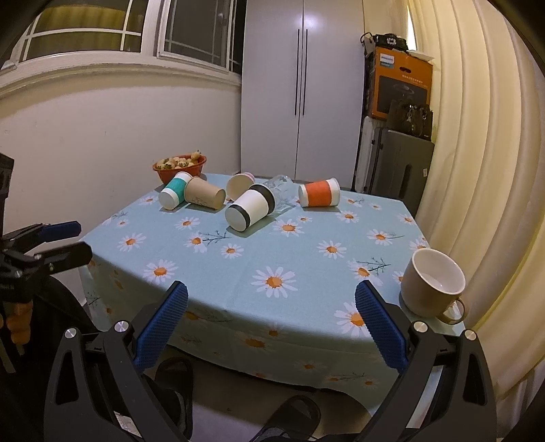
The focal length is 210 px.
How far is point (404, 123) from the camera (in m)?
0.950
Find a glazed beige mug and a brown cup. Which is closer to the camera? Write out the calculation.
Glazed beige mug: pixel (422, 290), depth ~ 20.6 cm
Brown cup: pixel (199, 192), depth ~ 47.3 cm
Depths: 20.6 < 47.3
Closer: glazed beige mug
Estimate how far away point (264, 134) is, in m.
1.671
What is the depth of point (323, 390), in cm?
45.9
